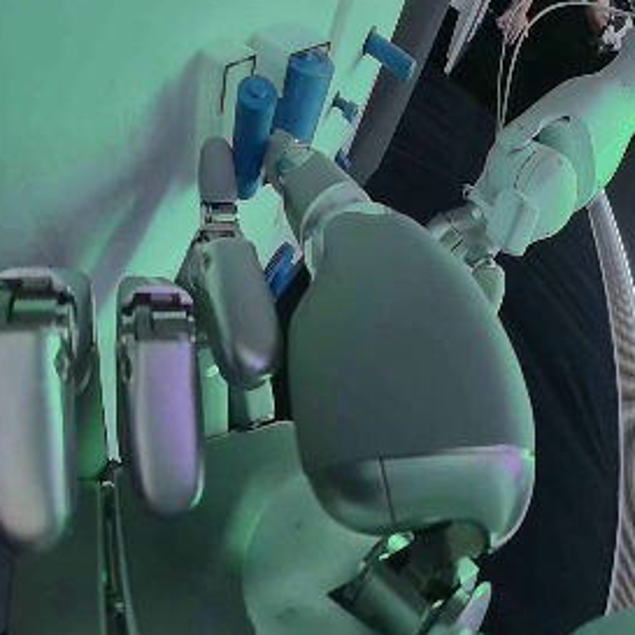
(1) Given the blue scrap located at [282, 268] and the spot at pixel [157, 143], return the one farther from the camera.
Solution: the blue scrap located at [282, 268]
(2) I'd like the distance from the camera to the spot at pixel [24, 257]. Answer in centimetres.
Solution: 7.4 cm
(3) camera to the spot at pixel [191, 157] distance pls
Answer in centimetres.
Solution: 12.8 cm
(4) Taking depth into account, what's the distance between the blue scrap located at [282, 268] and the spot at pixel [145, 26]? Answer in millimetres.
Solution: 303 mm
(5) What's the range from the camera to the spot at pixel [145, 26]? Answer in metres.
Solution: 0.068 m
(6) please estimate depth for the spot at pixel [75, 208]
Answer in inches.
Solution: 3.4 in
